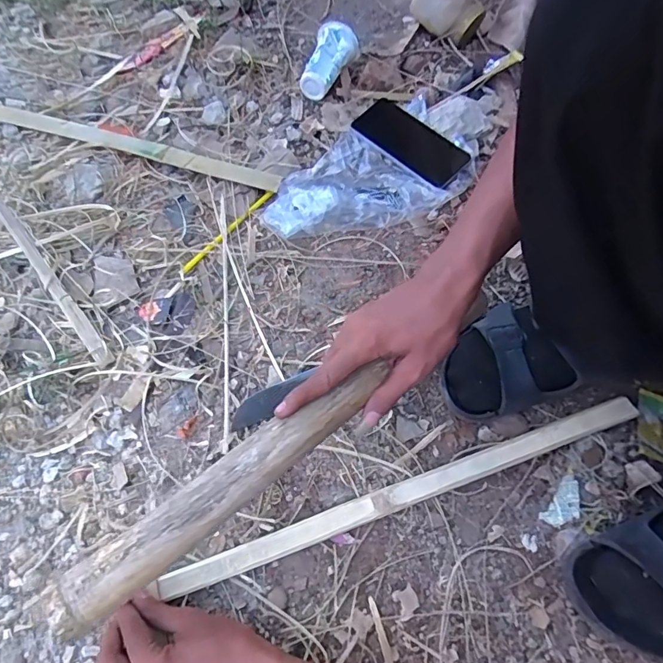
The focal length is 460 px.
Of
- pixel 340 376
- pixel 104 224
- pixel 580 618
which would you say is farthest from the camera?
pixel 104 224

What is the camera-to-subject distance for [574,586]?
1.314 feet

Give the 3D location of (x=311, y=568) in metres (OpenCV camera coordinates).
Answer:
(-0.020, 0.212, 0.407)

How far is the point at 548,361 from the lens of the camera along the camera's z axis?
1.556 feet

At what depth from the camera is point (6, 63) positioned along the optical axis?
716mm

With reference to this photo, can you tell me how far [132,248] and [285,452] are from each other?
35.9cm

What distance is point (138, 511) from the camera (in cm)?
41.2

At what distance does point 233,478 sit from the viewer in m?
0.336

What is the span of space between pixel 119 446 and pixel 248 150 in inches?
17.56

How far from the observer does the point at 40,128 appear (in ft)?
2.112

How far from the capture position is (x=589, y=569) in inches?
15.98

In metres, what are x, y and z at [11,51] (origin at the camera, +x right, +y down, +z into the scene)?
(-0.528, -0.460, 0.725)

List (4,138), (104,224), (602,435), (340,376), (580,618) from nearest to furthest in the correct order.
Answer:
(340,376)
(580,618)
(602,435)
(104,224)
(4,138)

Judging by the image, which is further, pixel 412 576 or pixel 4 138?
pixel 4 138

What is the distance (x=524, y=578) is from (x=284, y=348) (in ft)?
1.017

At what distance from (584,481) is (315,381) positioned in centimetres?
28.5

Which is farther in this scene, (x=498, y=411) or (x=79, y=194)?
(x=79, y=194)

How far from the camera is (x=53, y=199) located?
23.27 inches

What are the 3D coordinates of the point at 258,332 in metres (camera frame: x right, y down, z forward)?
(-0.084, 0.002, 0.512)

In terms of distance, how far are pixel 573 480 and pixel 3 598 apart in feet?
1.724

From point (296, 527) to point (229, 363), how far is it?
0.182 m

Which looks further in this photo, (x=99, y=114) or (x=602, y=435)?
(x=99, y=114)

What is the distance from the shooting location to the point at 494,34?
2.682 feet
